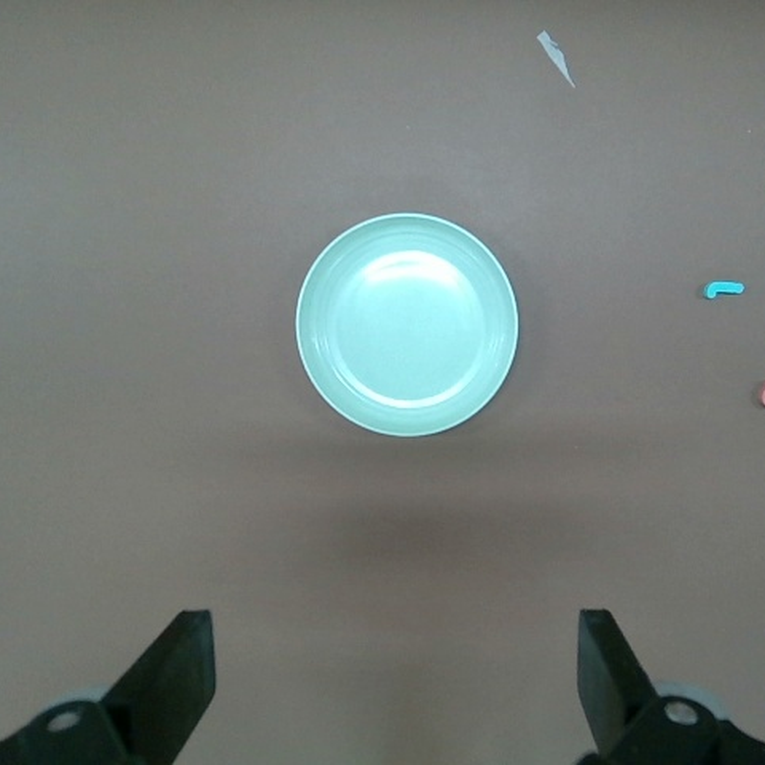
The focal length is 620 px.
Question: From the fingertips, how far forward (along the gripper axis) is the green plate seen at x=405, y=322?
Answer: 0.416 m

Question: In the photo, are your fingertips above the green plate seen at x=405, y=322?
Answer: no

